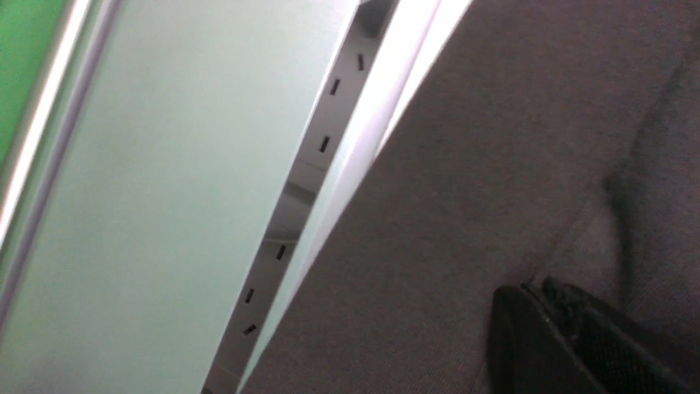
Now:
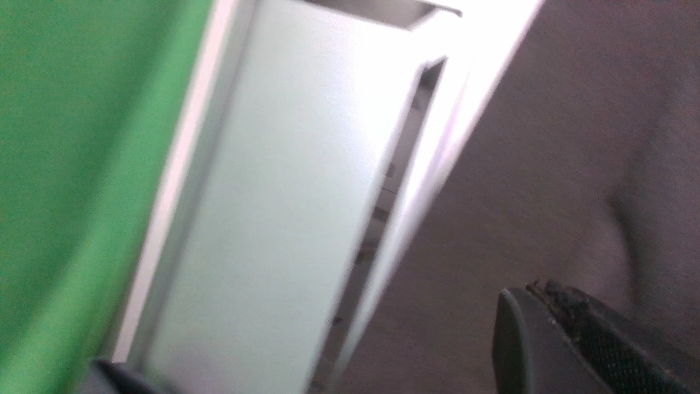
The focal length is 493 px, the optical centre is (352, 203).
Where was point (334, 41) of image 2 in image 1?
out of view
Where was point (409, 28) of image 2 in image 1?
out of view
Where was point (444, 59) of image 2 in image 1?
out of view
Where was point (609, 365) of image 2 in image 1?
on the gripper
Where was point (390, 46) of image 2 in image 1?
out of view
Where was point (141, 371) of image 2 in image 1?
out of view
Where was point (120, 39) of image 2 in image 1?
out of view
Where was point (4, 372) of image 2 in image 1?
out of view
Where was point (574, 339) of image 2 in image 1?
on the gripper
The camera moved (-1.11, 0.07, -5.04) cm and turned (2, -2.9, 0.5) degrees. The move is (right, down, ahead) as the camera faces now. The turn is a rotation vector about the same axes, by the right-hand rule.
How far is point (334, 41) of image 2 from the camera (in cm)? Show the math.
Same point in image 1: out of view, so can't triangulate
Depth: about 19.7 cm
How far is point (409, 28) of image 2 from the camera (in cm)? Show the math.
Same point in image 1: out of view, so can't triangulate
Depth: about 18.8 cm
